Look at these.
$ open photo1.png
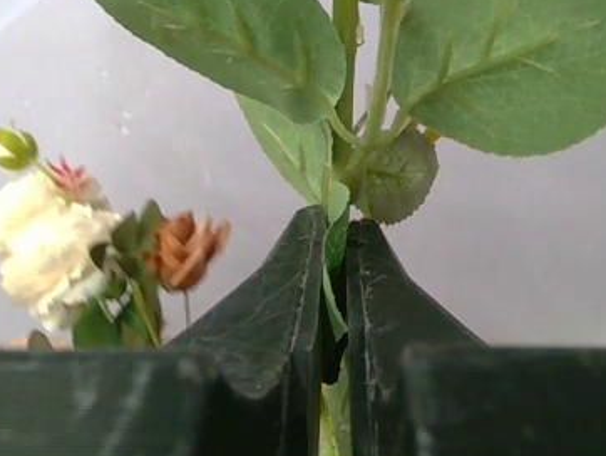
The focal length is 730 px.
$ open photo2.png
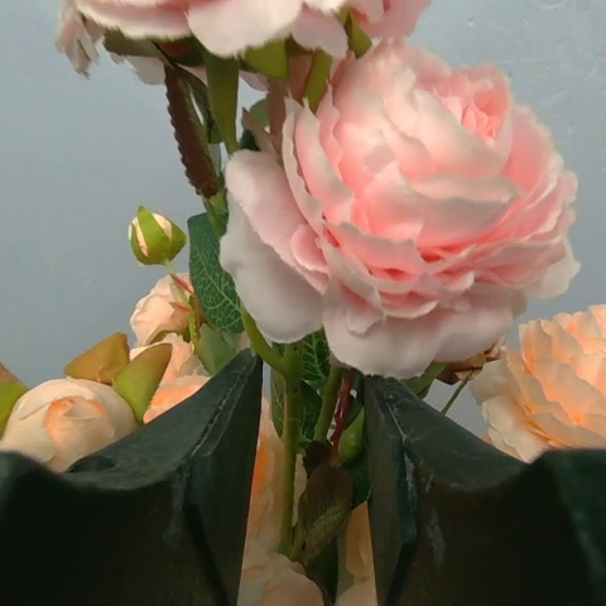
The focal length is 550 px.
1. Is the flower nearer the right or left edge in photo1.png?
left
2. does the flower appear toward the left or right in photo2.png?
right
